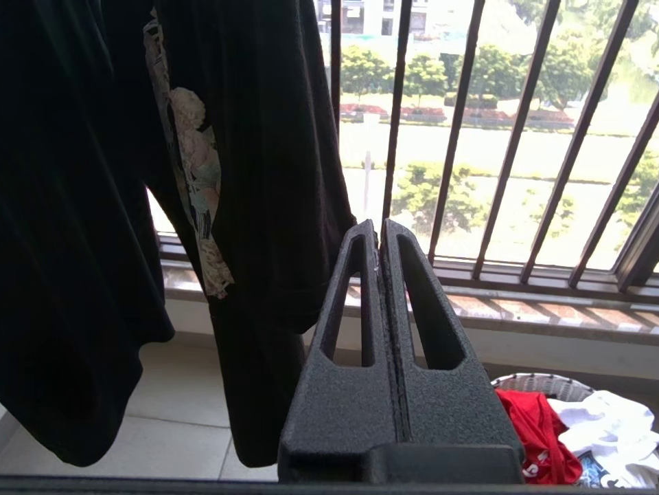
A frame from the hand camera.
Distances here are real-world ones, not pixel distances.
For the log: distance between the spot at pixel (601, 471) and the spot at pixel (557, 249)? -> 0.71 m.
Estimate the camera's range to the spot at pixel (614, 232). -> 1.33 m.
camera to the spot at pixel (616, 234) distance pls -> 1.33 m.
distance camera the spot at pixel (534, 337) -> 1.30 m.
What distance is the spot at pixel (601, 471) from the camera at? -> 0.85 m.
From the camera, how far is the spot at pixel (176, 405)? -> 1.41 m.
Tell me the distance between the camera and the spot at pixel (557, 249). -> 1.38 m.
